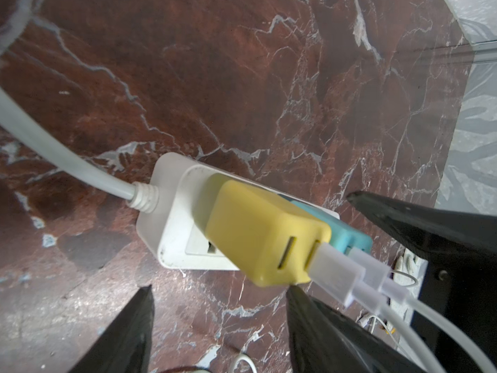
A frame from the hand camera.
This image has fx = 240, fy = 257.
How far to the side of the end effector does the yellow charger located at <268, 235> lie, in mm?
From here, 16 millimetres right.

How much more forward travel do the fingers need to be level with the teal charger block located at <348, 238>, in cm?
Looks like 2 centimetres.

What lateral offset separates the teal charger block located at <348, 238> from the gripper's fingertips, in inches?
Just about 2 inches right.

